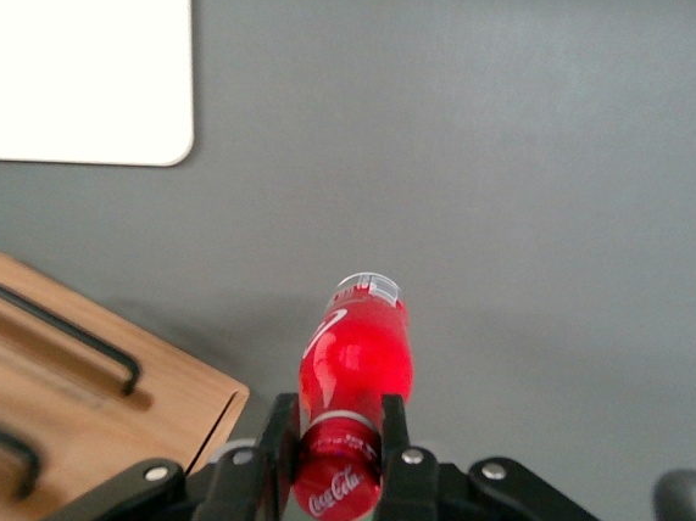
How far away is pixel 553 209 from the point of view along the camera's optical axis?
1.714ft

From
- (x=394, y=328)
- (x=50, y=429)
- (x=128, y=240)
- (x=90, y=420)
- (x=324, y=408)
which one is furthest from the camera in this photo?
(x=128, y=240)

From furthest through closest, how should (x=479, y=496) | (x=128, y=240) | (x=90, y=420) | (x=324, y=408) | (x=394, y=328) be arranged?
(x=128, y=240)
(x=90, y=420)
(x=394, y=328)
(x=324, y=408)
(x=479, y=496)

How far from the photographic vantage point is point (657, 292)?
53.6 centimetres

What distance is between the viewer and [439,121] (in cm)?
50.9

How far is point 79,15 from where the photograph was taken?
19.61 inches

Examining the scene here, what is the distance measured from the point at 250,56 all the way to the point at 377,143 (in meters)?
0.163

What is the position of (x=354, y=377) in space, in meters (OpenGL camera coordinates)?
(0.002, -0.044, -0.175)

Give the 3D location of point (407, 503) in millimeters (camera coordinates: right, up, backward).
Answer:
(11, -45, -87)

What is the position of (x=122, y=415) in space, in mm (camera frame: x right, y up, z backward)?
(-182, -126, -383)

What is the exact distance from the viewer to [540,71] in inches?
19.61

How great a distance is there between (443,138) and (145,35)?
336 mm

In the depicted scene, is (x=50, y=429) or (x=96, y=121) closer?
(x=50, y=429)

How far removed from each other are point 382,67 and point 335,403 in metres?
0.427

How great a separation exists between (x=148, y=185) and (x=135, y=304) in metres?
0.138

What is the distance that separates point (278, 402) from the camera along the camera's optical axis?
0.143 meters

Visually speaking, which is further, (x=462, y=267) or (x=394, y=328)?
(x=462, y=267)

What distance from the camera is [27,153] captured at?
52.0 cm

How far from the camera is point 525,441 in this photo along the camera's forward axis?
0.568 m

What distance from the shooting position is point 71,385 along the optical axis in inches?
15.09

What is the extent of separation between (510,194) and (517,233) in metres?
0.045

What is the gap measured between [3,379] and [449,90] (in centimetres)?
47.8
